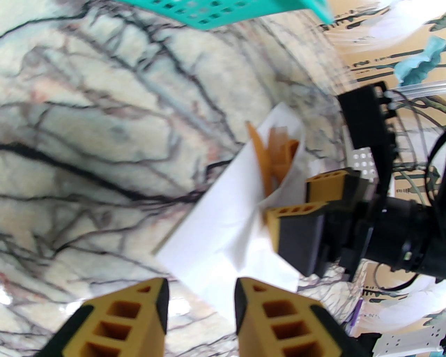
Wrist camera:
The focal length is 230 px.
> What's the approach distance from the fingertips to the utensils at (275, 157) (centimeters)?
~12.7 centimeters
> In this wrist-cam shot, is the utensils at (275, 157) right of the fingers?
yes
